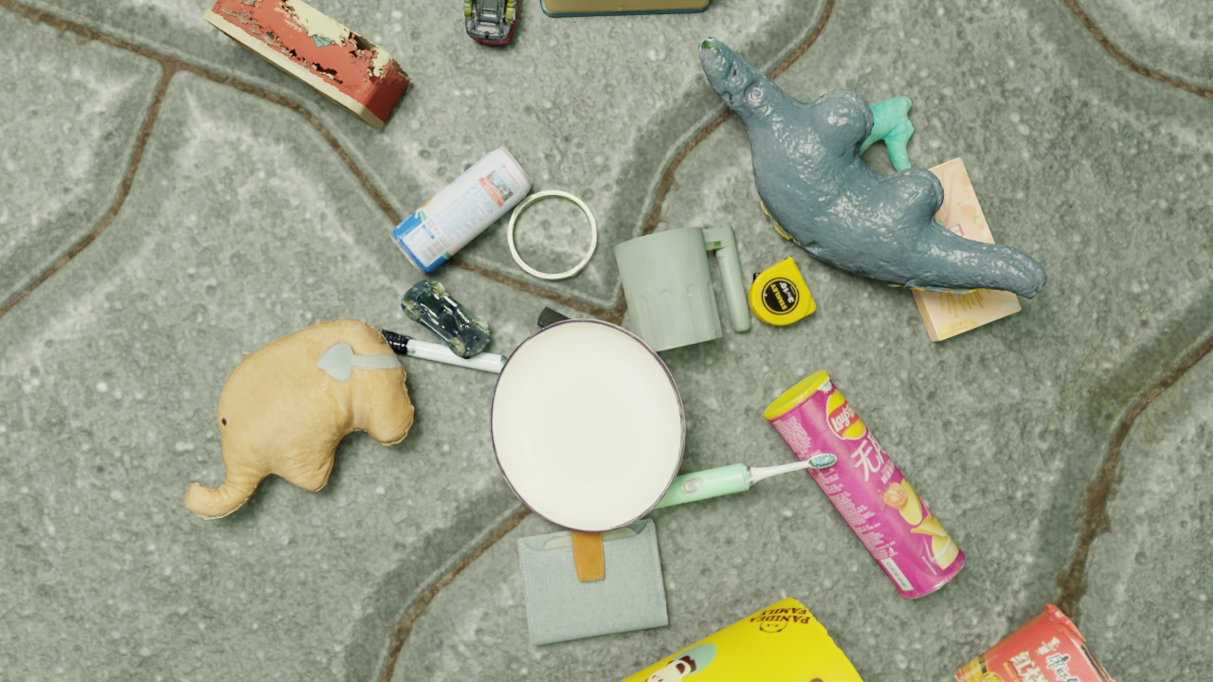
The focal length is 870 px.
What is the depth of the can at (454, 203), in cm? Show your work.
Opposite edges: (404, 255), (519, 163)
Real span ~ 13.8 cm
Span in pixels = sqrt((519 - 404)**2 + (255 - 163)**2) = 147 px
Distance = focal length * real span / span in pixels = 870 * 13.8 / 147 = 81.7 cm
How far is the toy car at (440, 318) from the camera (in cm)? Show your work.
Opposite edges: (409, 287), (484, 351)
Real span ~ 9.1 cm
Span in pixels = sqrt((484 - 409)**2 + (351 - 287)**2) = 99 px
Distance = focal length * real span / span in pixels = 870 * 9.1 / 99 = 80.0 cm
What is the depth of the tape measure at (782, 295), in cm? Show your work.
Opposite edges: (750, 310), (805, 281)
Real span ~ 5.9 cm
Span in pixels = sqrt((805 - 750)**2 + (310 - 281)**2) = 62 px
Distance = focal length * real span / span in pixels = 870 * 5.9 / 62 = 82.8 cm
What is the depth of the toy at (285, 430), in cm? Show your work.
Opposite edges: (183, 500), (405, 370)
Real span ~ 23.4 cm
Span in pixels = sqrt((405 - 183)**2 + (500 - 370)**2) = 257 px
Distance = focal length * real span / span in pixels = 870 * 23.4 / 257 = 79.2 cm
